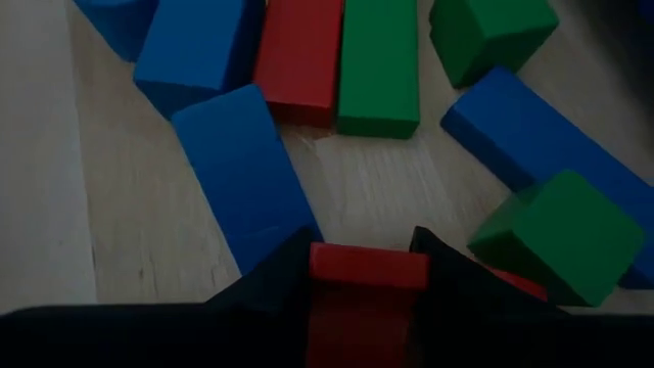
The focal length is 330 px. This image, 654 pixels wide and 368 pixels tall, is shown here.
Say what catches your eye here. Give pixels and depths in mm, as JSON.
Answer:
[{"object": "red block", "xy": [368, 268], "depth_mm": 78}]

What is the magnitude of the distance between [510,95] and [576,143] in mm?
28

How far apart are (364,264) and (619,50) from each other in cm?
16.7

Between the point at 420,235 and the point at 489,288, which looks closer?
the point at 489,288

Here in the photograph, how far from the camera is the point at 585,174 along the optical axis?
4.47 inches

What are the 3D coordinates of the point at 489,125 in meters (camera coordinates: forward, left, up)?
(0.120, -0.058, 0.022)

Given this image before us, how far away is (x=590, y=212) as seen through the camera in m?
0.095

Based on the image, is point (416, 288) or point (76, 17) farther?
point (76, 17)

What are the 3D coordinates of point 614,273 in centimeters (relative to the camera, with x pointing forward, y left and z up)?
(9.1, -7.9, -2.4)

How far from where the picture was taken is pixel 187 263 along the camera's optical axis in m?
0.114

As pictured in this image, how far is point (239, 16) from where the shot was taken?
0.114 meters

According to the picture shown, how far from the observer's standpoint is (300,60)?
125 millimetres

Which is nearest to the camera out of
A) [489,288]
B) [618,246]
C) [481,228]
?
[489,288]

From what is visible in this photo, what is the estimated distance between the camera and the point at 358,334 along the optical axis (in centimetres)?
8.7

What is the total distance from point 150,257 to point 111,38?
0.278 feet

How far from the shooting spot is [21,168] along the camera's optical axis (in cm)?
12.3

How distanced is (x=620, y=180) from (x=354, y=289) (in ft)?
0.340

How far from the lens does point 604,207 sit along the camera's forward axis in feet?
0.312
